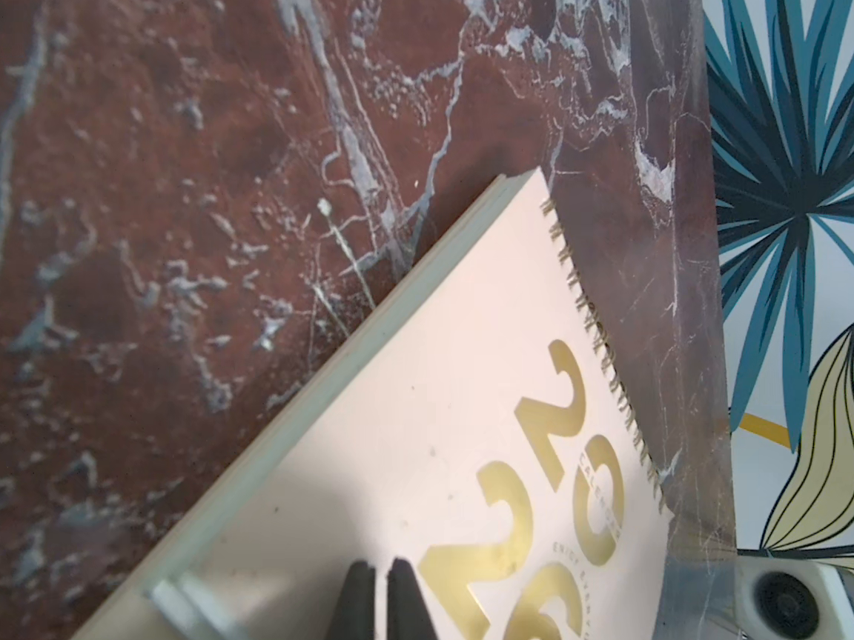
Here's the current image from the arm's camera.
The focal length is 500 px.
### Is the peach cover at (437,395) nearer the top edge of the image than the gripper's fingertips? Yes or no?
Yes.

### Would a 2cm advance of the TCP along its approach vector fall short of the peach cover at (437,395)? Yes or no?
yes

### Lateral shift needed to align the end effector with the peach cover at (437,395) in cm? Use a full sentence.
Measured sideways from the fingers, the position of the peach cover at (437,395) is 1.4cm right.

